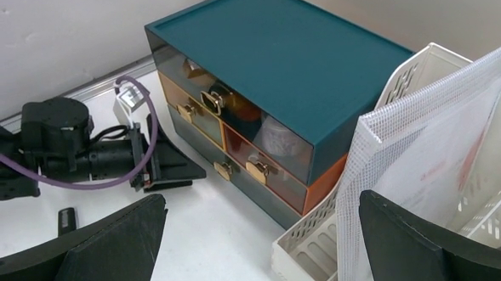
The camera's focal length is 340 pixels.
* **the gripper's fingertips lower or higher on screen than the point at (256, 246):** Higher
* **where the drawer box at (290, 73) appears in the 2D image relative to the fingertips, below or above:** Above
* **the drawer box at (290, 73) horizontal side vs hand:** Right
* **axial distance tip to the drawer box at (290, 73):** 26.9 centimeters
